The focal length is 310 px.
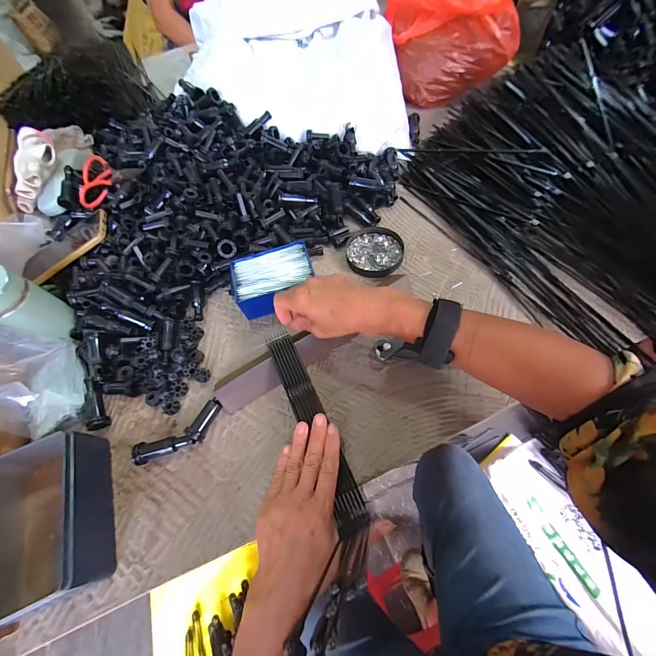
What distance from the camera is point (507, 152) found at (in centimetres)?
47.9

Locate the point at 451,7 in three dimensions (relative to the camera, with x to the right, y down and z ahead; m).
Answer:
(0.219, -0.570, 0.543)

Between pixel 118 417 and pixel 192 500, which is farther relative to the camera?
pixel 118 417

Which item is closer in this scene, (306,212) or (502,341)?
(502,341)

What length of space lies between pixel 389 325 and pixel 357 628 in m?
0.43

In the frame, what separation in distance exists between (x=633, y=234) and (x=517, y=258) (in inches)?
5.37

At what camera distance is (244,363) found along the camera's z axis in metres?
0.41

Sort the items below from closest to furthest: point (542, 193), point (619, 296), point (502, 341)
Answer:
point (502, 341) → point (619, 296) → point (542, 193)

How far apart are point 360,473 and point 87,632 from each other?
116.9cm

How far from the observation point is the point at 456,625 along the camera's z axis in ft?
1.46

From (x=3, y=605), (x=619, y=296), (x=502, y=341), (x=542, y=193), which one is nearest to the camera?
(x=502, y=341)

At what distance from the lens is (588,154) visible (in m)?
0.42

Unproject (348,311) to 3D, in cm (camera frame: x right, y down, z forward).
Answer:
(2.0, -1.6, 29.8)

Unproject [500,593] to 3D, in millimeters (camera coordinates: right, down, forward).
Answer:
(248, 381, 438)

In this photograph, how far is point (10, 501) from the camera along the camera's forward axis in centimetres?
32.4

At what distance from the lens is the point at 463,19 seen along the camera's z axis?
55.4cm

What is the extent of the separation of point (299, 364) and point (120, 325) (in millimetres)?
257

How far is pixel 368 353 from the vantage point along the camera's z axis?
39.4 centimetres

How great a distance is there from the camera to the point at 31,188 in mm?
513

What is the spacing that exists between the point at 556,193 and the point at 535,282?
13.9cm

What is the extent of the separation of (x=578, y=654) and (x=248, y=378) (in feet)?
1.14

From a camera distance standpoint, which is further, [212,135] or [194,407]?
[212,135]

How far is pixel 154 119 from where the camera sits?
0.52 metres
